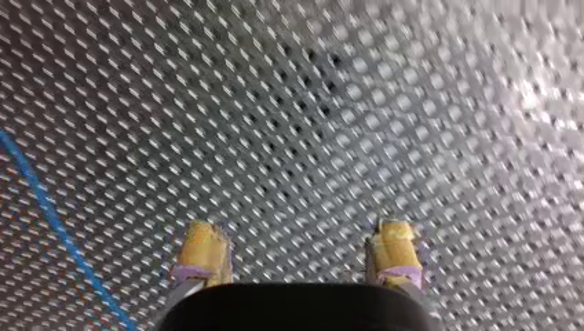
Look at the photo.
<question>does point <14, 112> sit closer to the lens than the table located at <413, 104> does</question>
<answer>no</answer>
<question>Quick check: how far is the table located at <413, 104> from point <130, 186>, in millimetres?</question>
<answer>263 mm</answer>
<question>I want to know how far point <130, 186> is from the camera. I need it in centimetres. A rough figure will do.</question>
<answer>39 cm</answer>
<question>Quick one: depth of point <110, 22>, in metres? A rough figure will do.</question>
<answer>0.34 m</answer>
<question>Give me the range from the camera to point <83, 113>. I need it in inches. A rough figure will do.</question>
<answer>15 in</answer>
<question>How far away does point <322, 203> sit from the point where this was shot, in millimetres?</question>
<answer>364 mm</answer>
